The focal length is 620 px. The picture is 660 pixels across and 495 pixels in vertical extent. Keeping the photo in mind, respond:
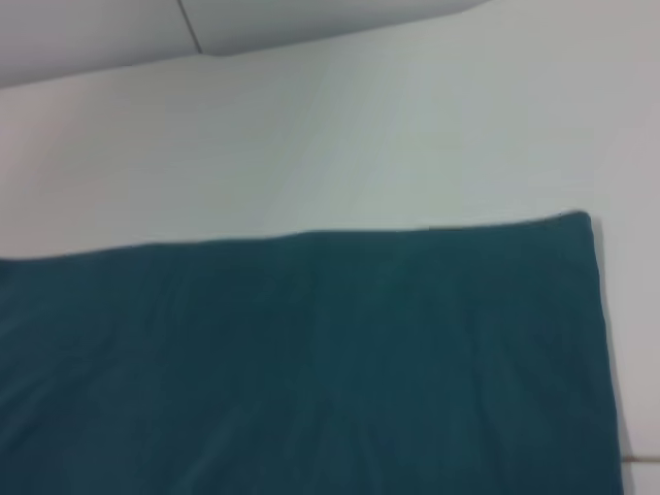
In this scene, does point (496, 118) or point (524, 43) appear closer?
point (496, 118)

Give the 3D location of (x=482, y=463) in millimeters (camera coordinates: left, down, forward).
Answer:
(-75, 111, 326)

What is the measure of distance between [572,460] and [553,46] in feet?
1.51

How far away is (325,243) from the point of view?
19.55 inches

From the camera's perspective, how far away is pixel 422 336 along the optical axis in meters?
0.40

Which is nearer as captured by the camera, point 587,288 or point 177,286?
point 587,288

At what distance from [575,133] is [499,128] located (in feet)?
0.21

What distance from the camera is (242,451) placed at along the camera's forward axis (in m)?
0.37

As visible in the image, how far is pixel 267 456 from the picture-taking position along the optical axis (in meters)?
0.36

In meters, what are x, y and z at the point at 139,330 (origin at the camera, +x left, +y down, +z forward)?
(0.149, 0.061, 0.476)

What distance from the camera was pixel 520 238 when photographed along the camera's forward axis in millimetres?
445

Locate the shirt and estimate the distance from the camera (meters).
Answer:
[309,361], 0.408 meters

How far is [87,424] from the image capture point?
1.371 ft

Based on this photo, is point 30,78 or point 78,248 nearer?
point 78,248

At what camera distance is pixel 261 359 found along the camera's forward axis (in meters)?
0.42

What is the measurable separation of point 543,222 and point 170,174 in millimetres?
383

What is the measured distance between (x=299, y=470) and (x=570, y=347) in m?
0.17

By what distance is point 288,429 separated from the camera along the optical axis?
0.37 meters
